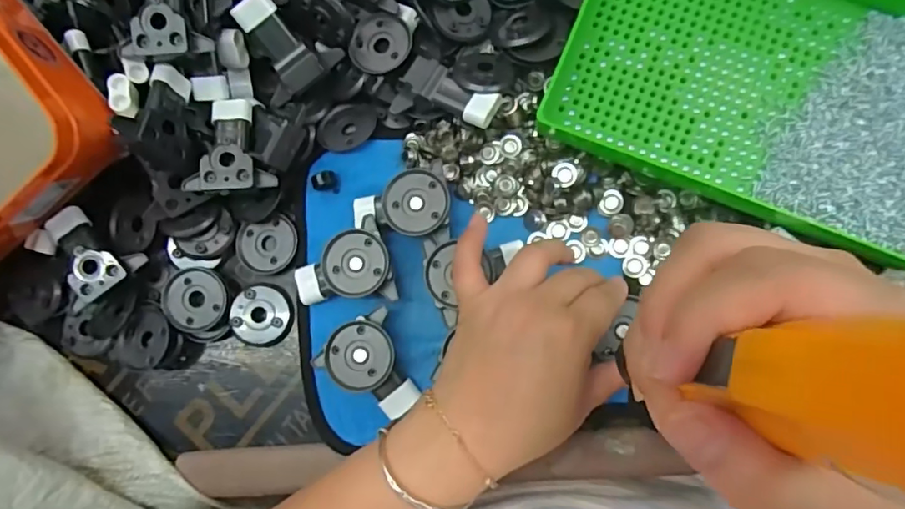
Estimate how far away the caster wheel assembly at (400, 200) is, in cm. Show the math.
Edges: (425, 168), (425, 262)
True size ≈ 6.1 cm
Size in the image = 262 - 168 = 94 px
Focal length ≈ 540 px
Depth = focal length · true size / size in the image = 540 · 6.1 / 94 = 35.0 cm
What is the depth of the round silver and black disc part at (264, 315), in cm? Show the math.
Edges: (229, 315), (293, 315)
True size ≈ 4.4 cm
Size in the image = 293 - 229 = 64 px
Depth = focal length · true size / size in the image = 540 · 4.4 / 64 = 37.1 cm
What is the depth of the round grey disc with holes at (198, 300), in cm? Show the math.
Edges: (160, 300), (228, 300)
True size ≈ 4.6 cm
Size in the image = 228 - 160 = 68 px
Depth = focal length · true size / size in the image = 540 · 4.6 / 68 = 36.5 cm
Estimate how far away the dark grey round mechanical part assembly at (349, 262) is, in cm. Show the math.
Edges: (294, 273), (391, 273)
True size ≈ 6.4 cm
Size in the image = 391 - 294 = 97 px
Depth = focal length · true size / size in the image = 540 · 6.4 / 97 = 35.6 cm
